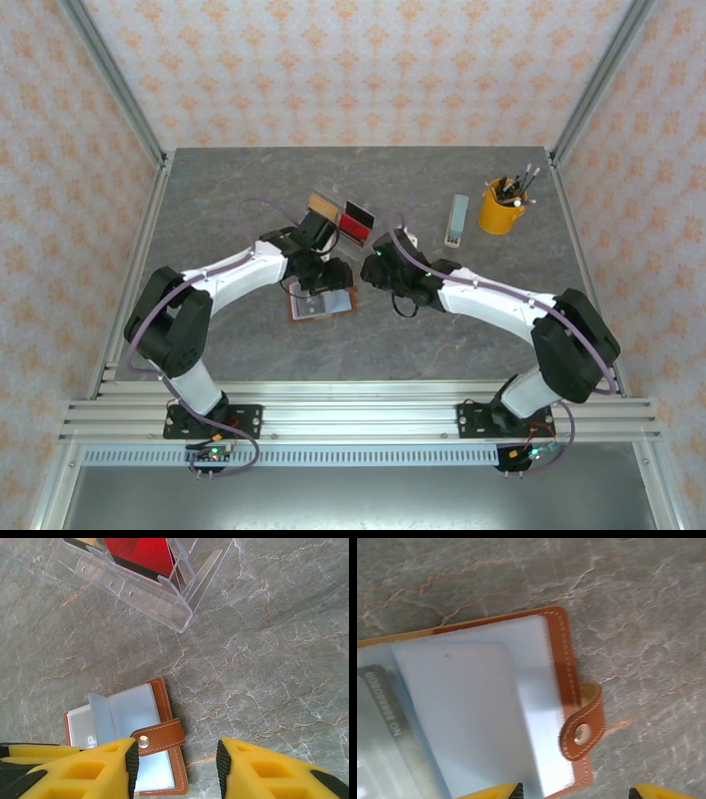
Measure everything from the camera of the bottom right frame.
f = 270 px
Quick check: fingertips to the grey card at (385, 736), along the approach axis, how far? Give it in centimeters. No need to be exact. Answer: That'd be 2 cm.
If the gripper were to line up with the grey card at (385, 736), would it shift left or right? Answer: Looks like left.
